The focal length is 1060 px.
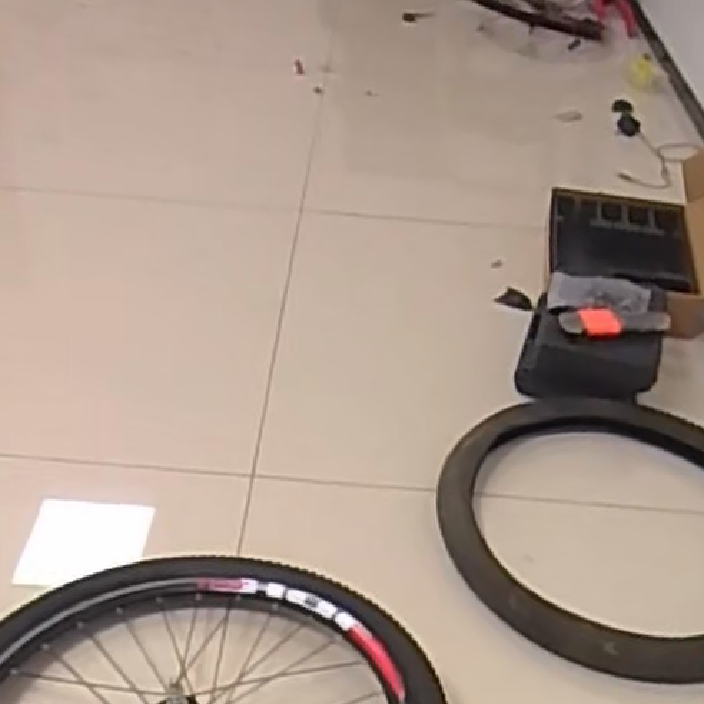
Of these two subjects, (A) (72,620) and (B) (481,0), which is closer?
(A) (72,620)

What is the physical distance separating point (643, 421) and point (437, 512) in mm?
358

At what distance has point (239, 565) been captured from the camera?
125.7 centimetres

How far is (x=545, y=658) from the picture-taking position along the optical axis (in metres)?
1.227

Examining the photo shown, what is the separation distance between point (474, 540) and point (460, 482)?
9.1 cm

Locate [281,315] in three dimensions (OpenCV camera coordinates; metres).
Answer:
(-0.145, -0.075, 2.160)

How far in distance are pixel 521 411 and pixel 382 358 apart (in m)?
0.600

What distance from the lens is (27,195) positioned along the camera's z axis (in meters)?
2.152

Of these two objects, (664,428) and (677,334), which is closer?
(664,428)

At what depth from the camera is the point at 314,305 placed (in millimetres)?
2143

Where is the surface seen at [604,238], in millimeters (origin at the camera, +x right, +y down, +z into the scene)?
(455, -205, 1910)

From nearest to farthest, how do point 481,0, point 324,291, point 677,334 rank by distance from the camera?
point 677,334 < point 324,291 < point 481,0

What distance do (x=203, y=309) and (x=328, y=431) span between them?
1.223 ft

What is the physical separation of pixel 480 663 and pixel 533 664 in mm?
61

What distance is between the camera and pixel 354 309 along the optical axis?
6.970 feet

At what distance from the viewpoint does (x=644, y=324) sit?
1539 millimetres

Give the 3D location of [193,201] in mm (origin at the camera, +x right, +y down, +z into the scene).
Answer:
(-325, -311, 2166)

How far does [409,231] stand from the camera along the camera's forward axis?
2.076 meters

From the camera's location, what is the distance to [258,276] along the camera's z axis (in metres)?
2.167

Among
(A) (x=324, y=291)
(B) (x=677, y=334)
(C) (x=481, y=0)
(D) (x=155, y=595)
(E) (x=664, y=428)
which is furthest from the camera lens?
(C) (x=481, y=0)

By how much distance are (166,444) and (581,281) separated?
1011mm

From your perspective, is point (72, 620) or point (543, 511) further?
point (543, 511)

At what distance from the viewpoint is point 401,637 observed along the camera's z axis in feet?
3.686
